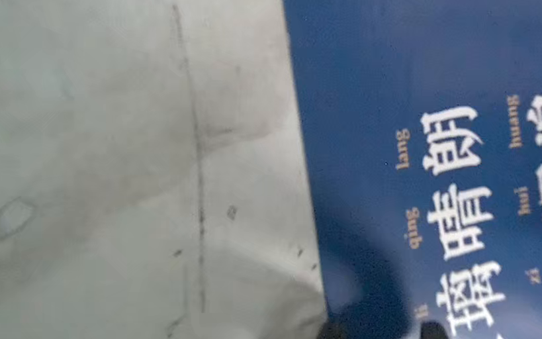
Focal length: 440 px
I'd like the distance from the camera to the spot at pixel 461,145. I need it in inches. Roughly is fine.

4in

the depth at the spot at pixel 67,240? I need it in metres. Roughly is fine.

0.08m

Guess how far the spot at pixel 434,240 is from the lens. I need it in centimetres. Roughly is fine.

9cm

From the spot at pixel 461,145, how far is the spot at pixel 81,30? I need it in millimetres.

73mm

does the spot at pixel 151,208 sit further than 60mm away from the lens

yep

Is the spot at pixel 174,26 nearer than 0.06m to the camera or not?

nope

